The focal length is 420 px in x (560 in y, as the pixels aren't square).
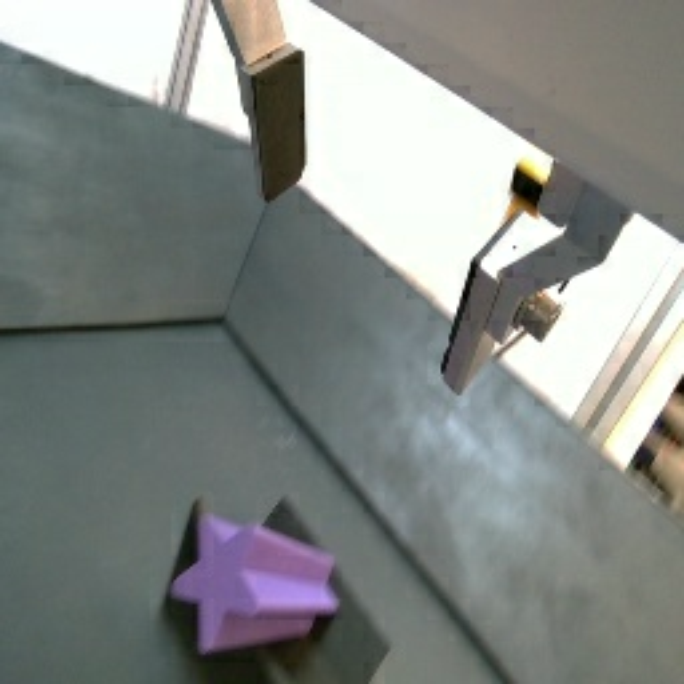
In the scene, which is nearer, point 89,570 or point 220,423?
point 89,570

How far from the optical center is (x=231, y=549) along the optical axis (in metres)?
0.189

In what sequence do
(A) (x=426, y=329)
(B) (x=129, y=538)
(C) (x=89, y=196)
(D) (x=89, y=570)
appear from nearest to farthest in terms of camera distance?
(D) (x=89, y=570) < (B) (x=129, y=538) < (C) (x=89, y=196) < (A) (x=426, y=329)

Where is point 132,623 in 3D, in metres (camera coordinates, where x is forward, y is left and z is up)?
(0.266, 0.130, -0.134)

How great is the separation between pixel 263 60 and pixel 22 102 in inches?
16.04

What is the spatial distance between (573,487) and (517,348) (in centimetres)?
18.4

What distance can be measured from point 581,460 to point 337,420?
0.863 feet

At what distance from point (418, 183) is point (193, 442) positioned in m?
0.414

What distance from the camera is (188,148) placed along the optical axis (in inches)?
21.39

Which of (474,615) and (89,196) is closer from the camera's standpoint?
(474,615)

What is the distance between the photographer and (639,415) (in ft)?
1.606

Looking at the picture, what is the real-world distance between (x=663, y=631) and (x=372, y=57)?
63.1cm

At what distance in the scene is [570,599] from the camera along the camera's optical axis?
38.9 cm

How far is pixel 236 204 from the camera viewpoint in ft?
1.979

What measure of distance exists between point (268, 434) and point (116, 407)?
154mm

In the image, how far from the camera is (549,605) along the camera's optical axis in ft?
1.278

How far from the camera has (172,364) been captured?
0.469 metres

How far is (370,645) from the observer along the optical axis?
29.9cm

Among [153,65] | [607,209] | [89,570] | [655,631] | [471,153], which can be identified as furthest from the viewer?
[153,65]

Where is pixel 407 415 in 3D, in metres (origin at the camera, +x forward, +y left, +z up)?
(0.482, -0.085, -0.061)

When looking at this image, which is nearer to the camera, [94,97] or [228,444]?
[228,444]

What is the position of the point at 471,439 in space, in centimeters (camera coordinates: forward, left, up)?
(46.2, -15.2, -7.8)

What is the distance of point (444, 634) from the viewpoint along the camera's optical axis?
38.1cm
